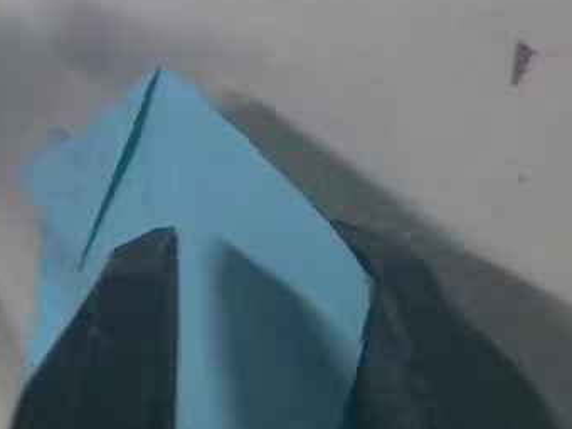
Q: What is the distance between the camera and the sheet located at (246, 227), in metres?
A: I'd estimate 0.107 m.
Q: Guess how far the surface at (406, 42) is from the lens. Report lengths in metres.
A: Looks like 0.118 m.
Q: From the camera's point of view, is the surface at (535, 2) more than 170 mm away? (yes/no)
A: no
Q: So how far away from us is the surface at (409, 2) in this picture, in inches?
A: The camera is 4.7 in from the surface at (409, 2).
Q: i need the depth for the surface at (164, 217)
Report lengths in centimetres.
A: It's roughly 12.1 cm from the lens.
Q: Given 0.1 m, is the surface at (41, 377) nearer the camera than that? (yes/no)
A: yes
